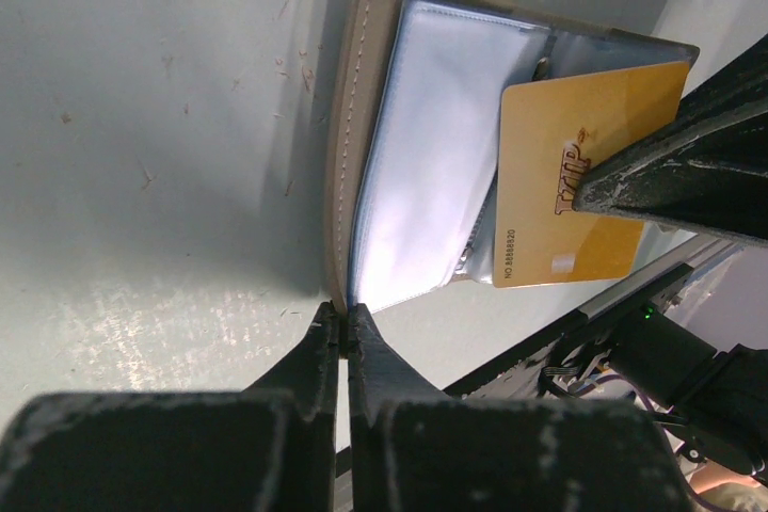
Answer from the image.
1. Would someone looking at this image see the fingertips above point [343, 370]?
yes
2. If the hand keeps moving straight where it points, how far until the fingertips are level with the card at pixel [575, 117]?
47mm
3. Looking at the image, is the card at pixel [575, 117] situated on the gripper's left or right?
right
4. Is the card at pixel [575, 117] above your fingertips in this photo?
yes
